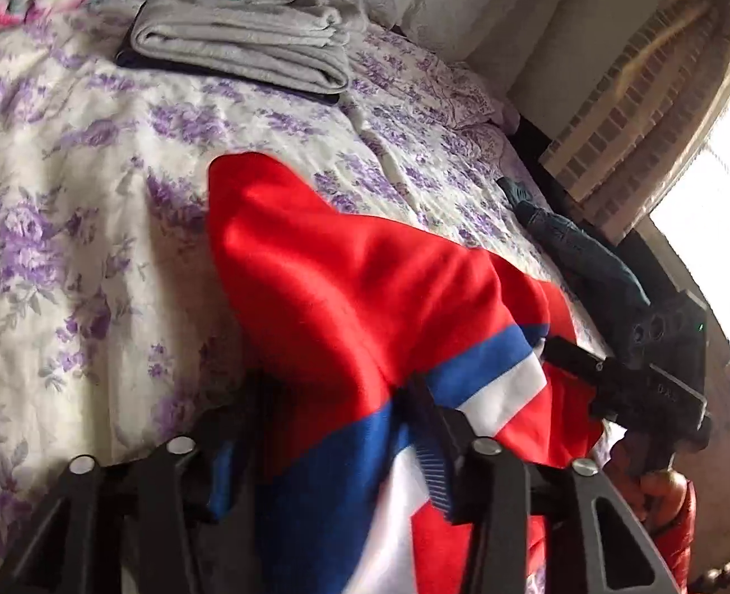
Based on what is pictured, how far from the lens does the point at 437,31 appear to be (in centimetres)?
66.3

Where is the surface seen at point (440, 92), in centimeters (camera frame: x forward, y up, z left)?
(71.1, 48.7, -19.1)

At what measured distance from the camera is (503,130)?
0.794 meters

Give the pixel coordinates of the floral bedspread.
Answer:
(28, 243)

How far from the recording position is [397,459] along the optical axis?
0.093m

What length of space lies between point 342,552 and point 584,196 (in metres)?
0.854

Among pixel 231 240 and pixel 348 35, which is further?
pixel 348 35

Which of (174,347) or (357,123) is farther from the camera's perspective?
(357,123)

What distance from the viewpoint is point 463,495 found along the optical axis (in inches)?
2.65

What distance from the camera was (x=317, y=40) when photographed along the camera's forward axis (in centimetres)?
29.9

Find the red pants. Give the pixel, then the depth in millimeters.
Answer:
[353,288], 123 millimeters

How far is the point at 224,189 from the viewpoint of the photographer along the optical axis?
118 millimetres

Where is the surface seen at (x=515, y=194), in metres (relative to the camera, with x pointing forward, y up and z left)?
(0.581, 0.189, -0.285)

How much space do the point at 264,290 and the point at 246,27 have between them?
0.989 feet

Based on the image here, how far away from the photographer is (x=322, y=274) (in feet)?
0.386

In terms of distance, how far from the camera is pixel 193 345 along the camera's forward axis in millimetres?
112

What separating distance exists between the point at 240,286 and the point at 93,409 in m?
0.065

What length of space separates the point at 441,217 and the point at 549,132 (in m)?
0.815

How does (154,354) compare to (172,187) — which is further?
(172,187)
